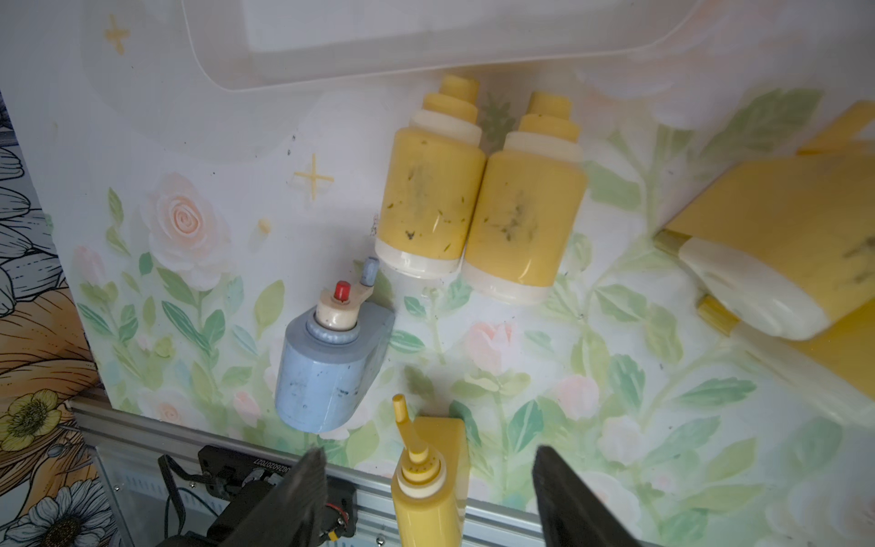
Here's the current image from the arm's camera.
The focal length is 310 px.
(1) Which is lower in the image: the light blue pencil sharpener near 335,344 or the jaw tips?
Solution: The jaw tips
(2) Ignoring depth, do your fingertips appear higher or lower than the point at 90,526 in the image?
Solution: Higher
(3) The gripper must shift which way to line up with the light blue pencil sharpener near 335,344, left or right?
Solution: Left
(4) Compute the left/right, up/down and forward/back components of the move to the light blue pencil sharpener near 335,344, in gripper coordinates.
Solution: 2.4 in to the left, 1.2 in down, 3.8 in forward
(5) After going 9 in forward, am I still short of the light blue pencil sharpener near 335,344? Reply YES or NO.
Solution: NO
